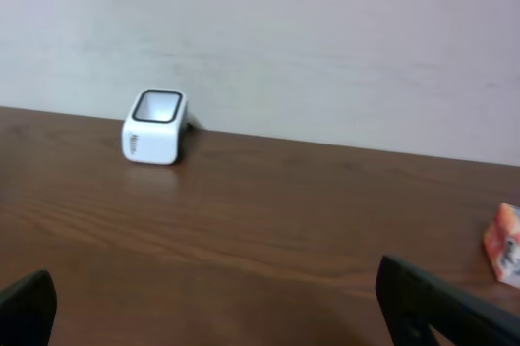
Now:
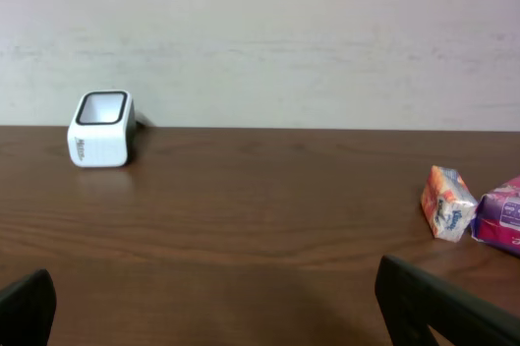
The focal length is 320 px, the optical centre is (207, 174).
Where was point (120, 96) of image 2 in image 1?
[175, 97]
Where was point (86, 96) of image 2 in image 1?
[143, 94]
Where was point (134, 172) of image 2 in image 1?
[181, 172]
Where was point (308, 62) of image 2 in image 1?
[369, 80]
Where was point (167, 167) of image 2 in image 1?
[214, 171]
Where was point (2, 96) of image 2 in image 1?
[66, 87]
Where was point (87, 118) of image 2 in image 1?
[143, 115]
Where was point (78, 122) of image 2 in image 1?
[133, 117]
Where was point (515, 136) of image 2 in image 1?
out of view
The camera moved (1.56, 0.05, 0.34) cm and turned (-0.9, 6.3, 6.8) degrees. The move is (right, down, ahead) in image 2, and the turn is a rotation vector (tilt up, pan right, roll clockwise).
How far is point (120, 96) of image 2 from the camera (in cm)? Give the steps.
In image 1: (175, 97)
Lens distortion: small
Corrected for the turn = (175, 97) rotated by (0.9, -6.3, -6.8) degrees = (129, 97)
Parallax in x = 129 − 120 = 9 px, too small to triangulate
Depth ≈ 51.6 cm
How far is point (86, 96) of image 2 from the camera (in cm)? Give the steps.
In image 1: (143, 94)
Lens distortion: small
Corrected for the turn = (143, 94) rotated by (0.9, -6.3, -6.8) degrees = (95, 97)
Parallax in x = 95 − 86 = 9 px, too small to triangulate
Depth ≈ 51.6 cm
